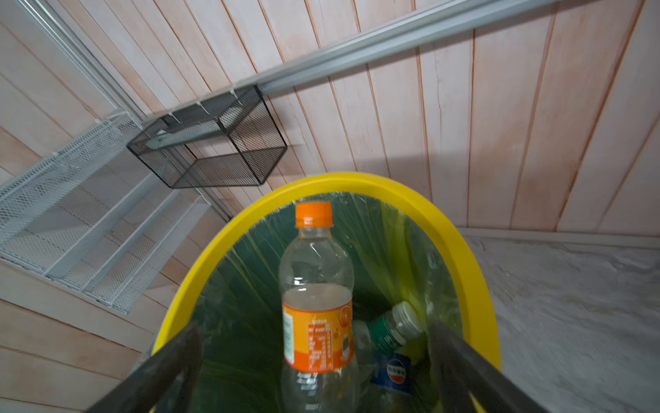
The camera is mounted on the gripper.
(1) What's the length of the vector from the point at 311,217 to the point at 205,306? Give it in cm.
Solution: 17.3 cm
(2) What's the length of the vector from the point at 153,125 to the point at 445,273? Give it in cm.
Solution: 65.4 cm
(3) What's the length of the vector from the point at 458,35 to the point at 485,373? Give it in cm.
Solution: 37.1 cm
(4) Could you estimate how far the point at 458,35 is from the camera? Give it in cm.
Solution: 30.1 cm
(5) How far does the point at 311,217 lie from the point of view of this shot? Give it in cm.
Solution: 17.0 cm
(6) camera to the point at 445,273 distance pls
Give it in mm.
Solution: 163 mm
